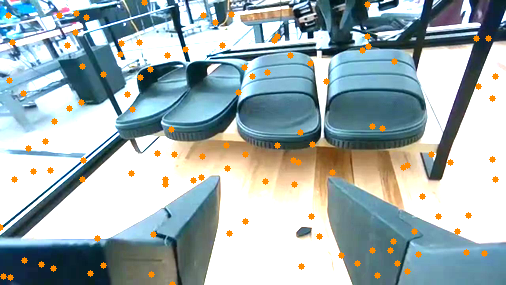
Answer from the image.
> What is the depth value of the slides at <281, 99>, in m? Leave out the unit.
0.293
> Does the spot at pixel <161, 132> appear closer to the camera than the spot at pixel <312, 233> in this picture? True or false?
False
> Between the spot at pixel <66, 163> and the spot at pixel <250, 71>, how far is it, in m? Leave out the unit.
2.481
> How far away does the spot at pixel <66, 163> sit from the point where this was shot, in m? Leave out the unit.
2.189
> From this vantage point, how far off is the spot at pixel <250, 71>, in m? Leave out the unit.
0.332
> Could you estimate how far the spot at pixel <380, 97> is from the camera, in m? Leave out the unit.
0.260
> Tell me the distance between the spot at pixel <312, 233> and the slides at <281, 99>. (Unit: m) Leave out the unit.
0.147
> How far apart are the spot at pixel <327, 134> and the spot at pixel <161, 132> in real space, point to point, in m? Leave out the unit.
0.215
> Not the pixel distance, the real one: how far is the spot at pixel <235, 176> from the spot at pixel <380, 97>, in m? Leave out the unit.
0.189
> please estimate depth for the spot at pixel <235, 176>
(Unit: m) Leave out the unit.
0.326
